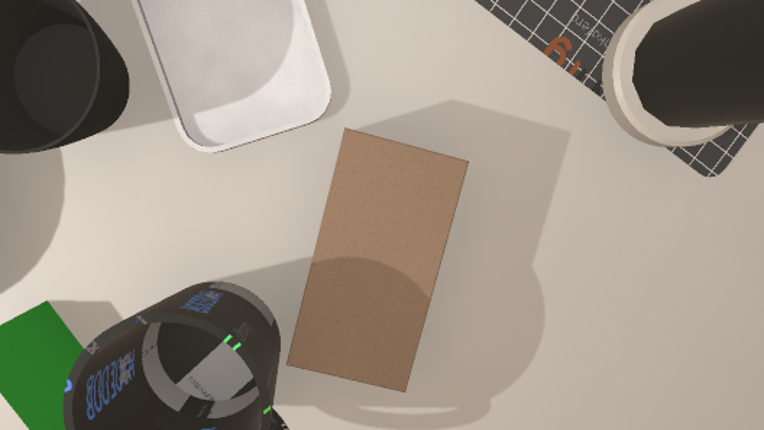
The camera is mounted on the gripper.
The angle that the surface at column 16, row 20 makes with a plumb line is 9°.
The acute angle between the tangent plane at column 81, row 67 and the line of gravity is 90°.
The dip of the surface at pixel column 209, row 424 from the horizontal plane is 87°.
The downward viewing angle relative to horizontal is 85°.
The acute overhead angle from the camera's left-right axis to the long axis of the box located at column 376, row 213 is 75°.
